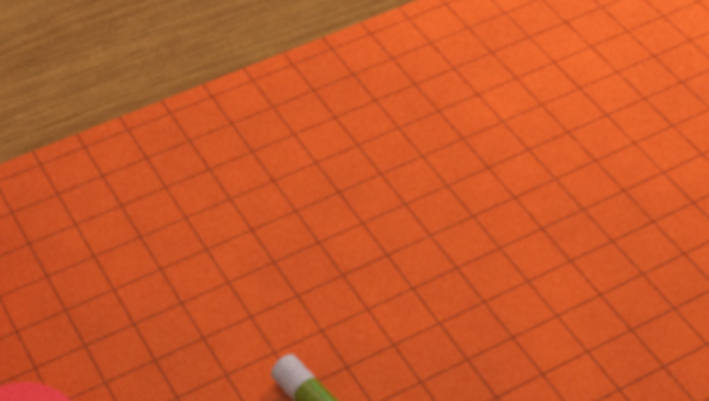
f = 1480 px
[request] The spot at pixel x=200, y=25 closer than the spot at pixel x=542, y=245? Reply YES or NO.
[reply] NO.
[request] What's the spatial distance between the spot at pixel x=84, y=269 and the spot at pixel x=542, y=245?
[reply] About 22.7 centimetres.
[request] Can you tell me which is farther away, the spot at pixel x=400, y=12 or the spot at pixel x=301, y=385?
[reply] The spot at pixel x=400, y=12.
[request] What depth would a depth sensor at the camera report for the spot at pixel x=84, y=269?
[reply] About 73.5 centimetres.
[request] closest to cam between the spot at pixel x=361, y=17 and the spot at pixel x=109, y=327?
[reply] The spot at pixel x=109, y=327.
